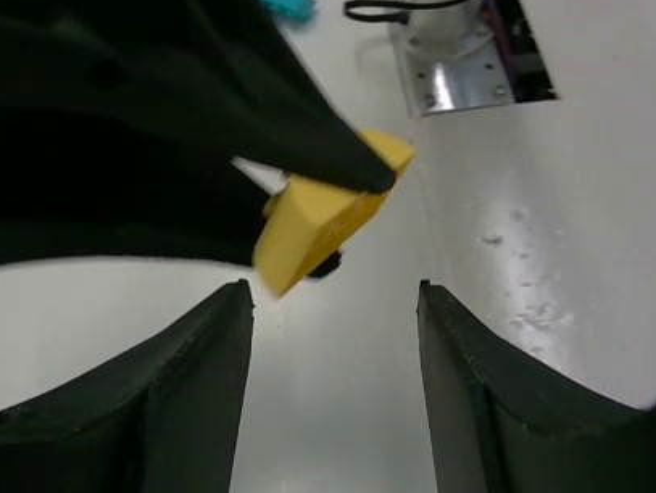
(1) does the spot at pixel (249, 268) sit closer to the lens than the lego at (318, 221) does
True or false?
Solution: false
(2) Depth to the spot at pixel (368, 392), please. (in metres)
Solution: 0.421 metres
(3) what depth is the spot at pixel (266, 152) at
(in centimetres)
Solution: 16.6 centimetres
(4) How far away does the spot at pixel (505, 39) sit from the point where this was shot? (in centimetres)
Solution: 54.4 centimetres
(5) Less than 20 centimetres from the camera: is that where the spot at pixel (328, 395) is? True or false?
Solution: false
